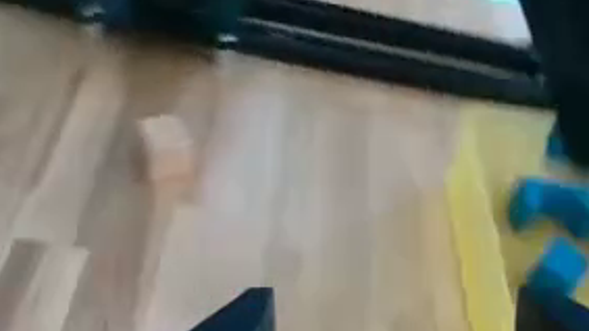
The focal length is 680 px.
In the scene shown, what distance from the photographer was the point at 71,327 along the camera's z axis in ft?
1.265

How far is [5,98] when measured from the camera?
497 millimetres

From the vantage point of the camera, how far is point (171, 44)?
0.573m

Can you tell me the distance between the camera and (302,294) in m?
0.429

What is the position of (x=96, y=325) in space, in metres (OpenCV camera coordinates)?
(-0.112, 0.092, 0.389)

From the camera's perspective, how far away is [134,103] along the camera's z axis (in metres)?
0.519

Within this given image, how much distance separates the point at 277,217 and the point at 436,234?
11.7cm

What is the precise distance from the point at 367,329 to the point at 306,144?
0.162m

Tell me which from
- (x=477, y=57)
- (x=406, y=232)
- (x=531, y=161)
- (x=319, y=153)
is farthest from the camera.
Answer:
(x=477, y=57)

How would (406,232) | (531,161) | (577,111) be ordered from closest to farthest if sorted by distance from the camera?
(577,111) < (406,232) < (531,161)

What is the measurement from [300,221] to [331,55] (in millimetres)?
182

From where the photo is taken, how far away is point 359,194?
499 mm

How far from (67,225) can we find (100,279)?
0.152 ft

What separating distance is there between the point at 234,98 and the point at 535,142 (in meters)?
0.260

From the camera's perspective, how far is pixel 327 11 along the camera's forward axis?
2.047 feet

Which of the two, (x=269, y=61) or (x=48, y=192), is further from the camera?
(x=269, y=61)

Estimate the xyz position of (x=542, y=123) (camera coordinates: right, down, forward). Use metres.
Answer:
(0.215, -0.036, 0.573)

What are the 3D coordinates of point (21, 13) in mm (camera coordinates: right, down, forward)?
(-218, -121, 563)

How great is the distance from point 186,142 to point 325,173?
0.350 feet

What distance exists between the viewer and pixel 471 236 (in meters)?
0.458

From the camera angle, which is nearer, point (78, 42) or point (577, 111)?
point (577, 111)

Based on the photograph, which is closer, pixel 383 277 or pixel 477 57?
pixel 383 277

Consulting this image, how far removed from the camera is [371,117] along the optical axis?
1.840 feet
